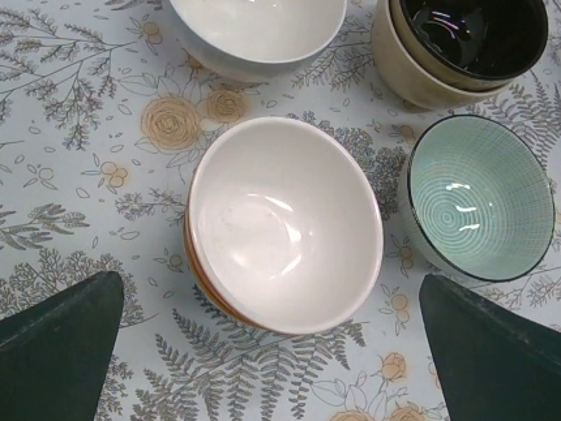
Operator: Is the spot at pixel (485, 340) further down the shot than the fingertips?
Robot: Yes.
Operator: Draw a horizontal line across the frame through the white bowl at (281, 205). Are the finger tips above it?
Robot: No.
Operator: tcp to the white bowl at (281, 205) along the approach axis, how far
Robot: Close to 130 millimetres.
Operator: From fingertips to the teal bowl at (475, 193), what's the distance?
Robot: My estimate: 263 millimetres.
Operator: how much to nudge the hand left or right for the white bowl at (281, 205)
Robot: It's 4 millimetres right.
